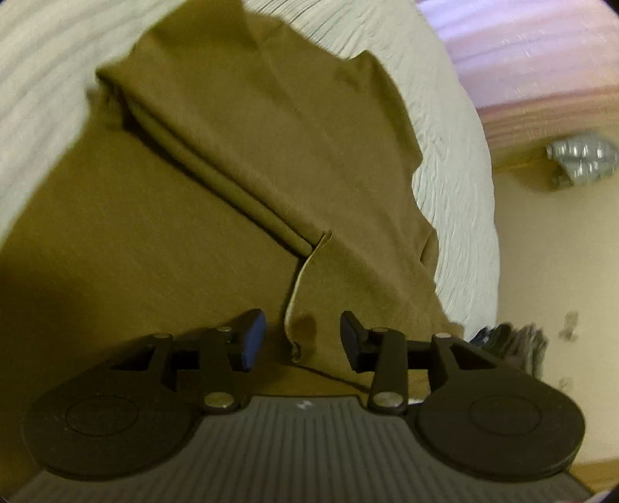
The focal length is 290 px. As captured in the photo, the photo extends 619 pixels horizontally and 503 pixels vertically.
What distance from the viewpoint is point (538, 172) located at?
1.429 meters

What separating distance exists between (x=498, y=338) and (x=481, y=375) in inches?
30.53

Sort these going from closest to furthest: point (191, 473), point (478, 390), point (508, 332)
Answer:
point (191, 473) → point (478, 390) → point (508, 332)

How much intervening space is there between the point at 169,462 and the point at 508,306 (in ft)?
6.079

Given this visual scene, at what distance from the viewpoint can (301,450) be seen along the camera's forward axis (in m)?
0.046

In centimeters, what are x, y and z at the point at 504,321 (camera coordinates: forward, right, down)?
(137.2, 117.9, 43.0)

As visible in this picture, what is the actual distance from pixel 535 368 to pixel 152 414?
0.814 m

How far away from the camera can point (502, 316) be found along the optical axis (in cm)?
139.4

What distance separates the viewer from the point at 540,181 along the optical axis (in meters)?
1.410

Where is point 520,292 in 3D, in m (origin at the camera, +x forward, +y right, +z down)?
(1.356, 1.279, 0.261)

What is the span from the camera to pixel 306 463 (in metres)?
0.043

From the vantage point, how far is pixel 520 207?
1.496 m

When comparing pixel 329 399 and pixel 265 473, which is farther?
pixel 329 399

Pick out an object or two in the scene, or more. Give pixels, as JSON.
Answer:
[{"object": "pink curtain", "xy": [522, 50]}, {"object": "olive-brown garment", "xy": [248, 163]}, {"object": "white ribbed bedspread", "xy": [445, 163]}]

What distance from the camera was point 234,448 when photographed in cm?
4.5

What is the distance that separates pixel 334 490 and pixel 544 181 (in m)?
2.142

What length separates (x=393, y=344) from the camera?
0.090 m
